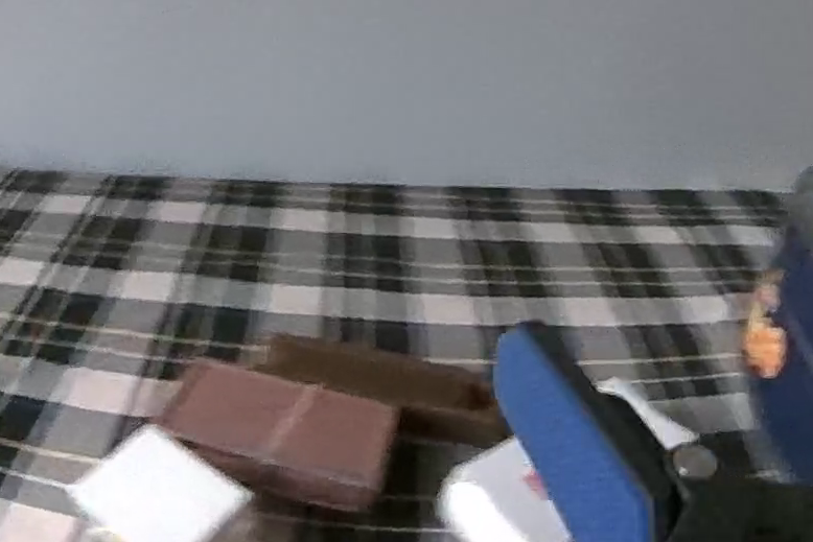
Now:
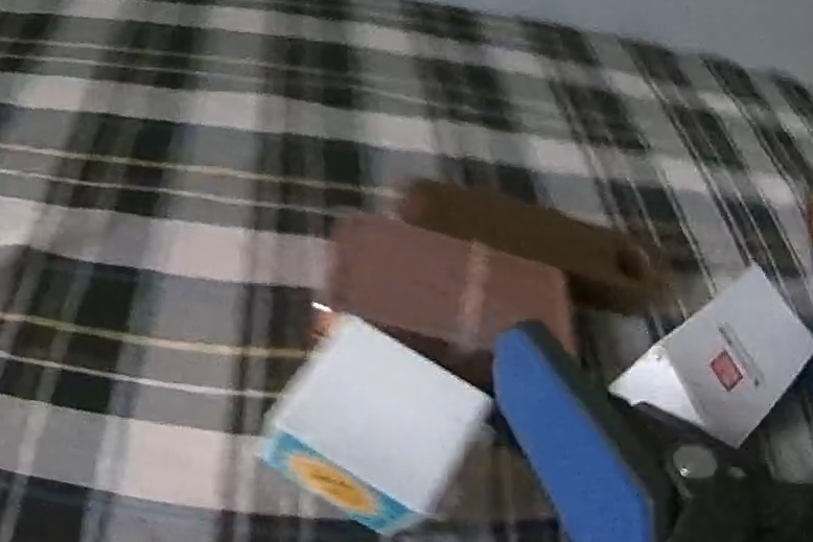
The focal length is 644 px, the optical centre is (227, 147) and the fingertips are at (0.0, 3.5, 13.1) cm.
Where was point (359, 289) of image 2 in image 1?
[185, 417]
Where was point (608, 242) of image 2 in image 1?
[462, 380]
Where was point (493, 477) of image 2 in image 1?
out of view
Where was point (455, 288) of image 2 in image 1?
[273, 418]
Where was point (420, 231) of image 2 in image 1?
[261, 376]
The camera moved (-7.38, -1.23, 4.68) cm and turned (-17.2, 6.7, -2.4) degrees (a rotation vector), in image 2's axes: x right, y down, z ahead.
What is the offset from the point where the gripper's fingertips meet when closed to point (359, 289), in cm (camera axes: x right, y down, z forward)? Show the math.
Same point in image 1: (185, 417)
Lens distortion: large, but it has little effect on this depth
With the camera's turn undone = (185, 417) rotated by (17.2, -6.7, 2.4) degrees = (107, 208)
Disparity in x = 107 - 359 = -252 px
Pixels from centre = 107 - 227 = -120 px
Depth = (focal length · move right - pixels from centre · move ahead) / disparity = (644 · (-7.38) - (-120) · 4.68) / (-252) = (-4752.72 - (-561.6)) / (-252) = -4191.12 / (-252) = 16.6 cm
Right of the camera ≈ 3.5 cm
Down from the camera ≈ 3.8 cm
Offset = (right, down, depth) - fingertips = (3.5, 3.8, 16.6) - (0.0, 3.5, 13.1) = (3.5, 0.3, 3.5) cm
Between the fingers? no
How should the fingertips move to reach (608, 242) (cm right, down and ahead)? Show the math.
Same point in image 1: (462, 380)
Lens distortion: too large to triangulate
Depth ≈ 18.7 cm
Right of the camera ≈ 12.8 cm
Down from the camera ≈ 3.2 cm
Offset = (right, down, depth) - fingertips = (12.8, 3.2, 18.7) - (0.0, 3.5, 13.1) = (12.8, -0.3, 5.6) cm
Between the fingers? no
